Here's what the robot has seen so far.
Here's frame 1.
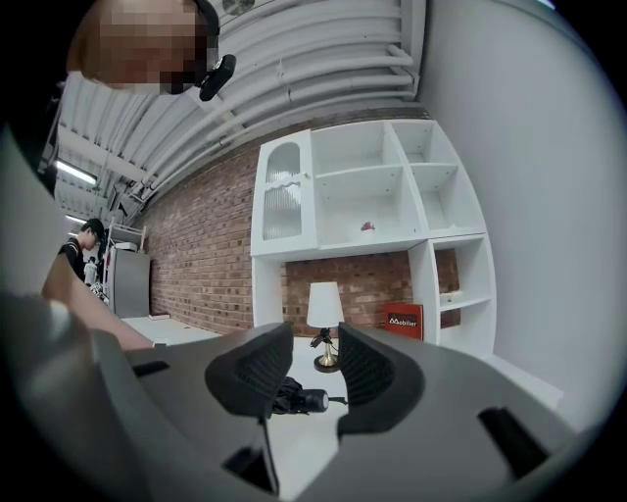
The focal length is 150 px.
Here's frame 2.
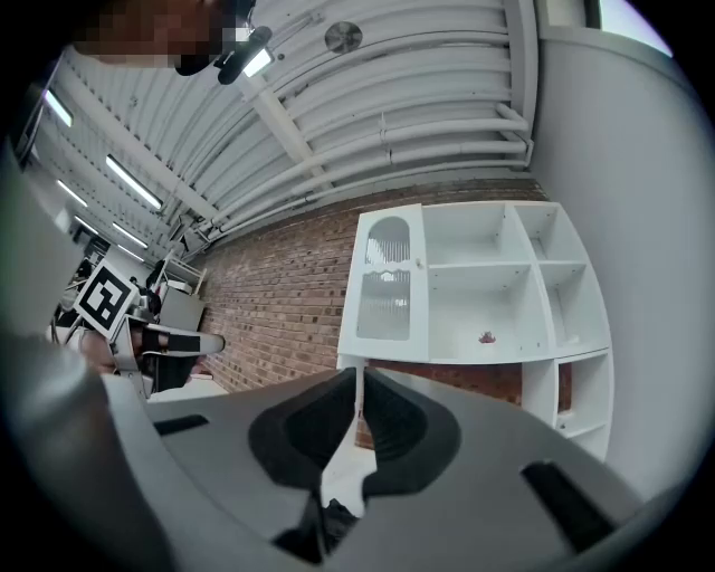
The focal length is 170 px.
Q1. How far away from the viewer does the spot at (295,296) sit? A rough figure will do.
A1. 1203 mm

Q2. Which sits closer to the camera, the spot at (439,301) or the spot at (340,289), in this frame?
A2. the spot at (439,301)

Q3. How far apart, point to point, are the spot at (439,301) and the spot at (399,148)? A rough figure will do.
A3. 1170 mm

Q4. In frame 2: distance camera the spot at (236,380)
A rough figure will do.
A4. 1096 mm

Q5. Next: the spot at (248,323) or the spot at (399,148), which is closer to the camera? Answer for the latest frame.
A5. the spot at (399,148)

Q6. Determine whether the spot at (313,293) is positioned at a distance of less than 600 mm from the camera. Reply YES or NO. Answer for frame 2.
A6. NO

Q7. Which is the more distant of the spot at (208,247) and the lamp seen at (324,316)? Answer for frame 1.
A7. the spot at (208,247)

